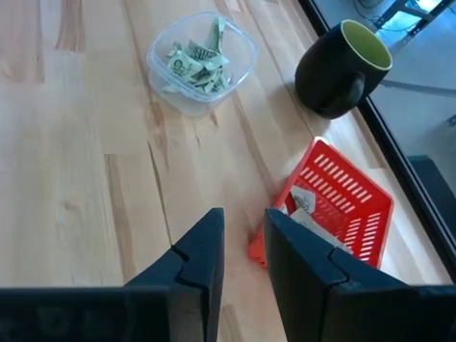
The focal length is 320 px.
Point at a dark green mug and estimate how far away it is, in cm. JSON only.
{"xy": [343, 67], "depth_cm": 38.0}
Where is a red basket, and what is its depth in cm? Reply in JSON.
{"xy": [354, 205], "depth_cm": 36.4}
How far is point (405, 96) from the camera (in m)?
2.546
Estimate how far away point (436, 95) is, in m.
2.789
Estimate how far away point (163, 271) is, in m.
0.064
